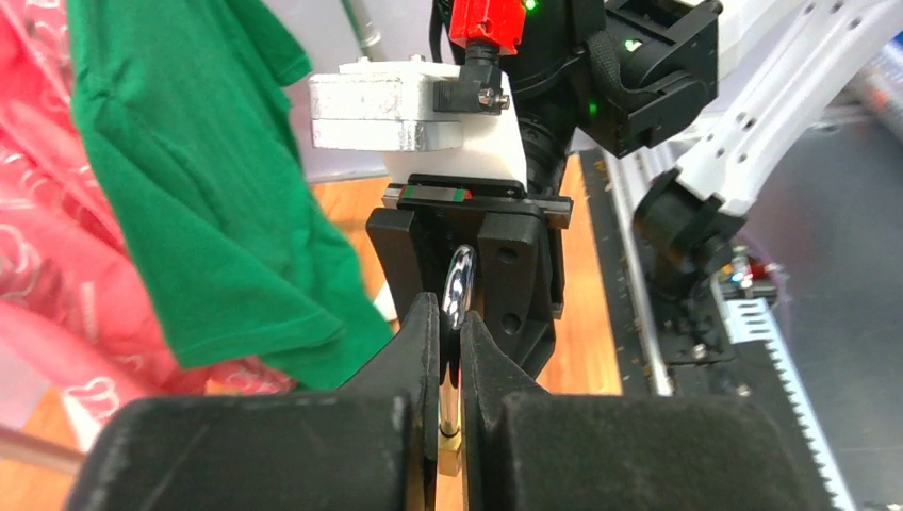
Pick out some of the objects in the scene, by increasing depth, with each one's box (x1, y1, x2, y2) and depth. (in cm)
red patterned cloth: [0, 0, 293, 423], 26.3 cm
green cloth: [67, 0, 391, 390], 30.2 cm

